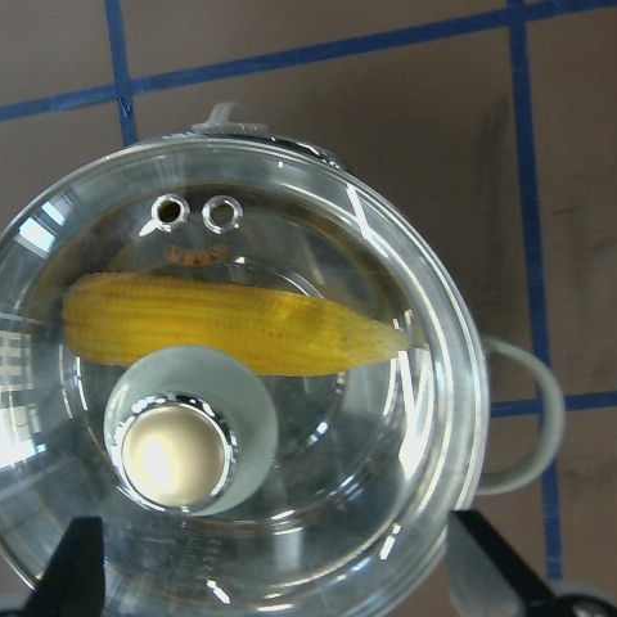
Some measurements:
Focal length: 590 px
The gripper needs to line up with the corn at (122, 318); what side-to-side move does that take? 6.7 centimeters left
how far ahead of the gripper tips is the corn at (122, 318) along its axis ~15.5 centimeters
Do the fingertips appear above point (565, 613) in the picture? yes
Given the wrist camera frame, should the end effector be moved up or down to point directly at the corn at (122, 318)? up
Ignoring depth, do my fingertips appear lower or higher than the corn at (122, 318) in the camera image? lower
